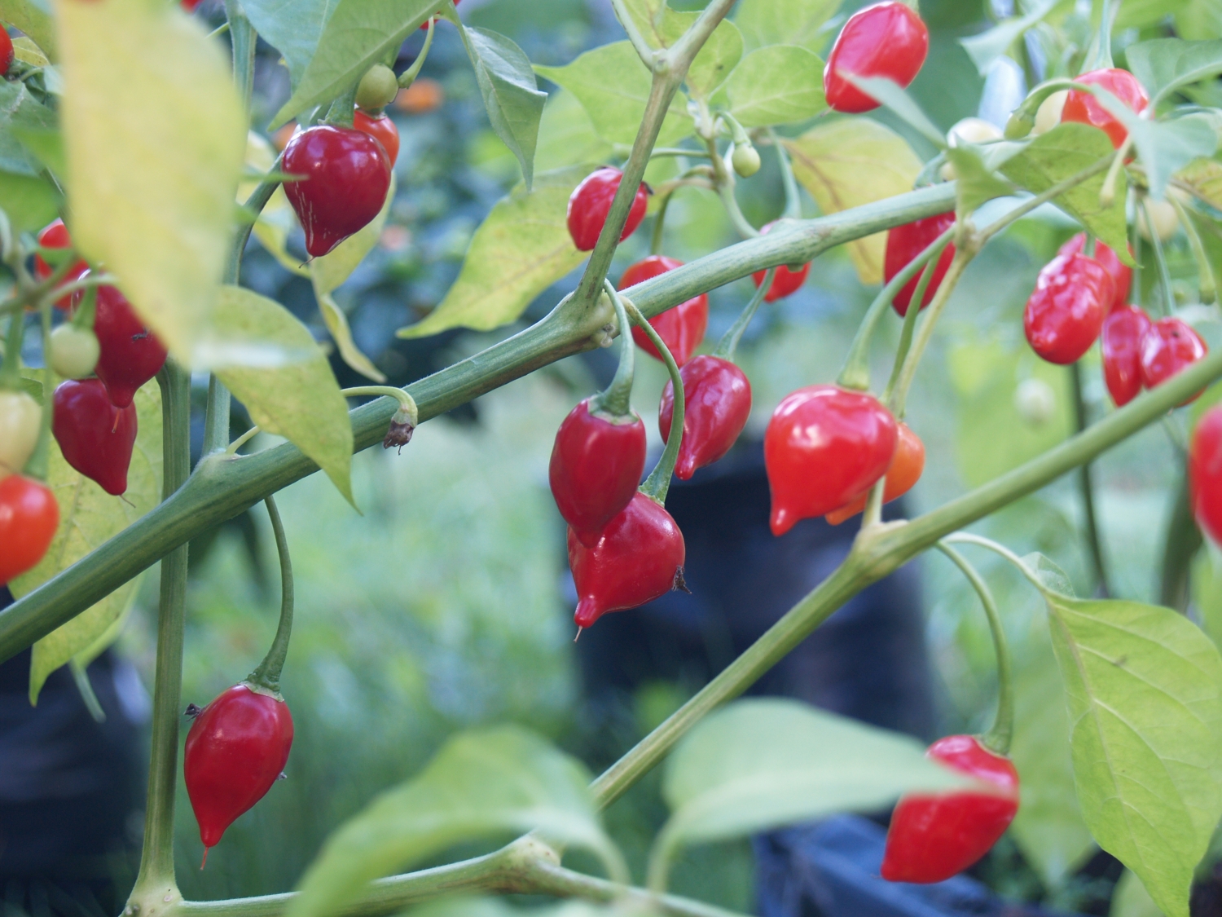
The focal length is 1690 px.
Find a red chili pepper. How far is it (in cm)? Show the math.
Location: (235, 756)
Opposite edges: (204, 858), (261, 691)
Apparent span = √((261 - 204)² + (858 - 691)²) = 176 px
Physical span ≈ 2.4 cm
Distance from the camera = focal length × physical span / apparent span = 1690 × 2.4 / 176 = 23.0 cm
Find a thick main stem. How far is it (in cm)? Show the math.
Location: (168, 658)
Opposite edges: (143, 912), (178, 364)
Apparent span = √((178 - 143)² + (912 - 364)²) = 549 px
Physical span ≈ 7.3 cm
Distance from the camera = focal length × physical span / apparent span = 1690 × 7.3 / 549 = 22.5 cm
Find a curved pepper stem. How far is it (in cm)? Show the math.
Location: (672, 445)
Opposite edges: (608, 281), (665, 501)
Apparent span = √((665 - 608)² + (501 - 281)²) = 227 px
Physical span ≈ 3.1 cm
Distance from the camera = focal length × physical span / apparent span = 1690 × 3.1 / 227 = 23.1 cm
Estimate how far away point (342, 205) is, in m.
0.223
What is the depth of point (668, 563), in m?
0.226
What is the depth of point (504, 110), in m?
0.227
